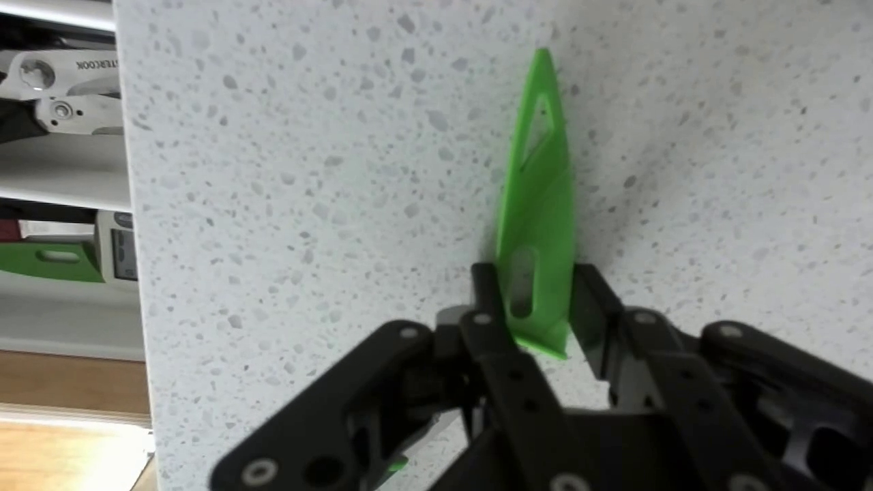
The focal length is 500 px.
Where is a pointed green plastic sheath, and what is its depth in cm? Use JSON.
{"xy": [535, 227], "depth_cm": 15.9}
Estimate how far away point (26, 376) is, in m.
0.283
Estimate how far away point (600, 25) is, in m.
0.142
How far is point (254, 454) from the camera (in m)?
0.083
